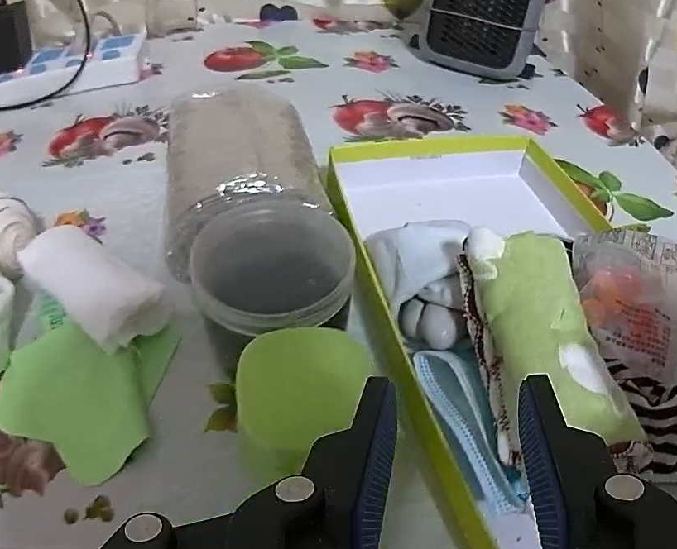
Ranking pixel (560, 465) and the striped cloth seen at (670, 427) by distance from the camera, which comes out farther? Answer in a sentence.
From the camera's viewpoint, the farther of pixel (560, 465) and the striped cloth seen at (670, 427) is the striped cloth seen at (670, 427).
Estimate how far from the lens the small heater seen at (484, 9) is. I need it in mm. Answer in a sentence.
The range from the camera to the small heater seen at (484, 9) is 435 millimetres.
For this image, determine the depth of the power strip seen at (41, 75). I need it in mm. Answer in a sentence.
The depth of the power strip seen at (41, 75) is 416 millimetres.
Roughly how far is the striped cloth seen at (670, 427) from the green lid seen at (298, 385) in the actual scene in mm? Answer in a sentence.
From the striped cloth seen at (670, 427) to the green lid seen at (298, 385) it is 161 millimetres.
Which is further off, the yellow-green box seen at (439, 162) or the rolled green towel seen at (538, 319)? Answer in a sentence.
Given the yellow-green box seen at (439, 162) and the rolled green towel seen at (538, 319), the farther one from the lens is the yellow-green box.
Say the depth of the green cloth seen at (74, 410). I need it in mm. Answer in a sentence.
In camera coordinates, the green cloth seen at (74, 410) has a depth of 213 millimetres.
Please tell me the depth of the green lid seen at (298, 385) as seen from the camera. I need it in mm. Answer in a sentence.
Looking through the camera, the green lid seen at (298, 385) is about 166 millimetres away.
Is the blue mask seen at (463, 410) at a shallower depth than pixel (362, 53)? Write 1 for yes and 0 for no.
1
